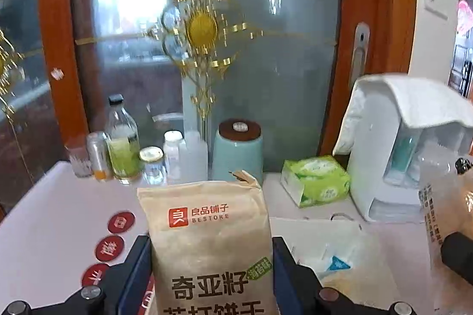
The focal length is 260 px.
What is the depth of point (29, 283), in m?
0.356
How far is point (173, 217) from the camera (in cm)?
11.4
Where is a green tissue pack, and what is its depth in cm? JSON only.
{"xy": [315, 180], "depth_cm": 50.0}
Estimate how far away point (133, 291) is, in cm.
8.2
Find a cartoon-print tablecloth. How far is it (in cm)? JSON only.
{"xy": [37, 250], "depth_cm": 41.8}
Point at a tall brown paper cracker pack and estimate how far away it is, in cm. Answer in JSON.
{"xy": [212, 272], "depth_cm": 10.3}
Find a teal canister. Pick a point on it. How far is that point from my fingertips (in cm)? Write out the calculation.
Where the fingertips would meet: pixel (205, 245), depth ≈ 13.1 cm
Teal canister: pixel (238, 152), depth ≈ 50.8 cm
Ahead = object depth - fingertip depth = 50.8 - 13.1 = 37.7 cm
Right of the fingertips ≈ 6.3 cm
Down from the fingertips ≈ -8.2 cm
Straight-line distance = √(ahead² + right² + down²) = √(37.7² + 6.3² + (-8.2)²) = 39.1 cm
